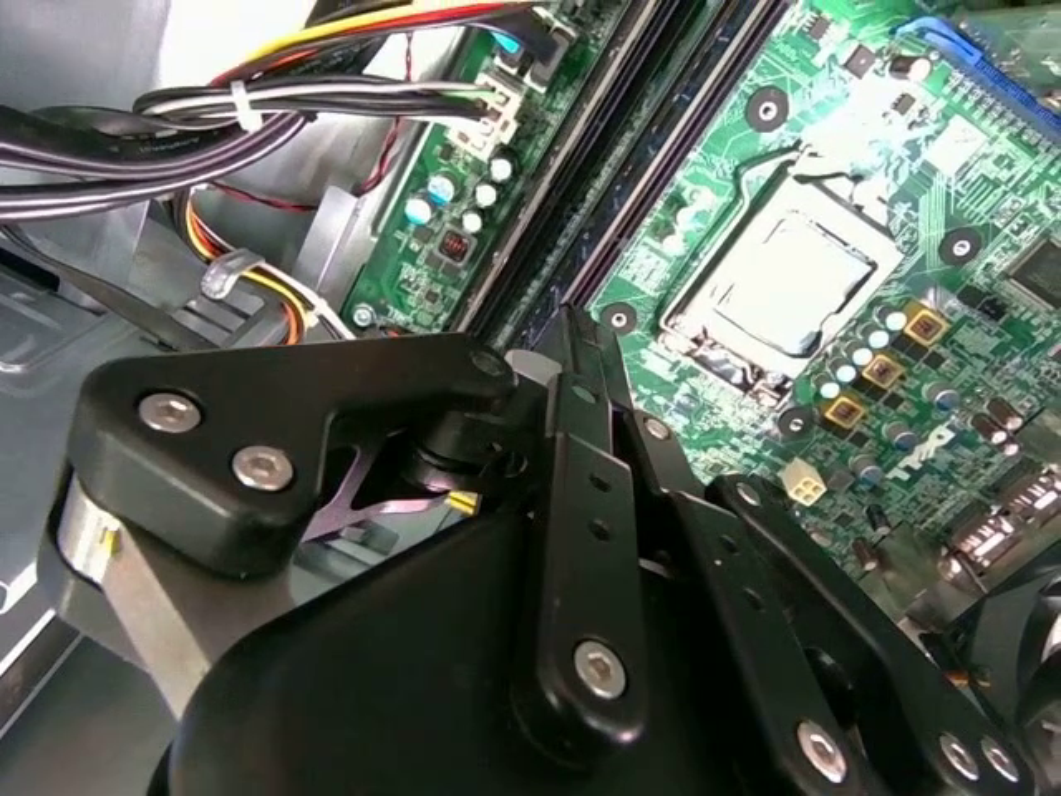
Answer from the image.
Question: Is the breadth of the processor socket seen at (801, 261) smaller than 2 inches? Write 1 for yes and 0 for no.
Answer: 0

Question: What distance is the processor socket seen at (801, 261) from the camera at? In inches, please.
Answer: 7.9 inches.

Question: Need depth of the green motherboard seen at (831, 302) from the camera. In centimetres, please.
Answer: 20.6 centimetres.

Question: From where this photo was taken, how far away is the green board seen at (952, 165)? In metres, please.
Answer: 0.189 metres.

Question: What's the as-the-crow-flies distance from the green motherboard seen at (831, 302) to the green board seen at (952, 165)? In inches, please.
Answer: 2.0 inches.

